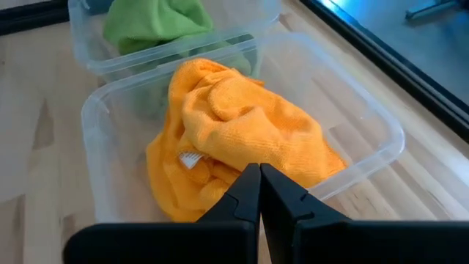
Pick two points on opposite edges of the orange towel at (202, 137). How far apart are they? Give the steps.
Real size ~ 17.9 cm
Endpoints: (147, 154), (300, 109)
Apparent size = sqrt((300 - 147)**2 + (154 - 109)**2) = 159 px
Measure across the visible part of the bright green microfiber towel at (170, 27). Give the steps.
Real size ~ 15.0 cm
Endpoints: (104, 27), (212, 27)
Apparent size = 212 - 104 = 108 px
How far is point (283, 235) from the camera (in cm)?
6.9
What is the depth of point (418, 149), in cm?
36.9
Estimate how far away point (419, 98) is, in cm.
42.2
